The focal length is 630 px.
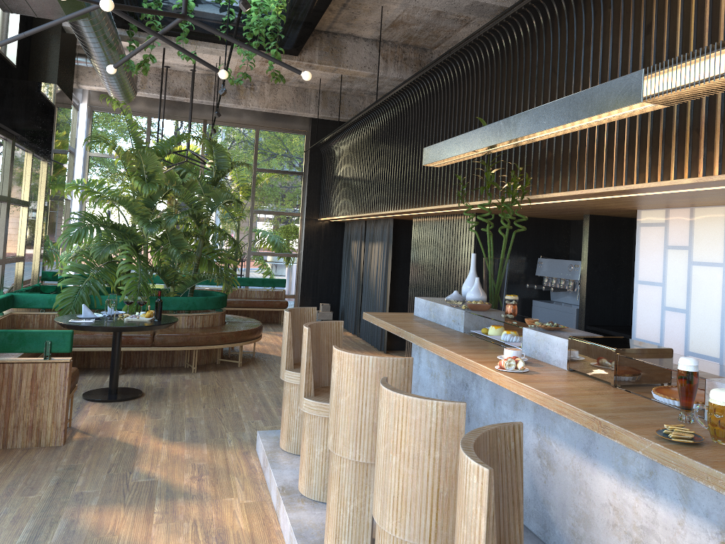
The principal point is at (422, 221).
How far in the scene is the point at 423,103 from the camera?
282 inches

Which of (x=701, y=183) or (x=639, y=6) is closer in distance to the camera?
(x=701, y=183)

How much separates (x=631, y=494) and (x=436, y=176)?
14.4 feet

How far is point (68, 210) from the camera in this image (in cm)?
1081

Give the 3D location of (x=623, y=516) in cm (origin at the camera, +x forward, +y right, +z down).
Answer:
(269, 86, 126)

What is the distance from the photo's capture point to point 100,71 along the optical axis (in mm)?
7566

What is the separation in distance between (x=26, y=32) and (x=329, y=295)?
9.26m

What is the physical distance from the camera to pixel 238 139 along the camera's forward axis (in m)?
12.1

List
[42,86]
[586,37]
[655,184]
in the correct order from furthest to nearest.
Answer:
[42,86] → [586,37] → [655,184]

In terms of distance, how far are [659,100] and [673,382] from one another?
118 cm

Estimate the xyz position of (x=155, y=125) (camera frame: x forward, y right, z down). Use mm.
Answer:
(11620, -4940, -1773)

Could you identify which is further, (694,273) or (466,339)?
(694,273)

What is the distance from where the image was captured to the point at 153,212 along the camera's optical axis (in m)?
8.14

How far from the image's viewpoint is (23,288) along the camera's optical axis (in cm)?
718

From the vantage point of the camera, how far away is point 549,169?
4592mm

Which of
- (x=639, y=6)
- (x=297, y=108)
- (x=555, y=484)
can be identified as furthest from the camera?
(x=297, y=108)

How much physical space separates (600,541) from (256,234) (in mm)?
10304

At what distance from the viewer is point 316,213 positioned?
489 inches

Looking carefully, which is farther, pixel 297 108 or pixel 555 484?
pixel 297 108

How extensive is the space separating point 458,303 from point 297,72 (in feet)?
6.40

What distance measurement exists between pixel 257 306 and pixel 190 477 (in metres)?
7.51

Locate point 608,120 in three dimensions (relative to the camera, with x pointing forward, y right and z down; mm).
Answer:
(3150, 932, -509)

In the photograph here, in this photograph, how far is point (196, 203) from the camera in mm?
8613
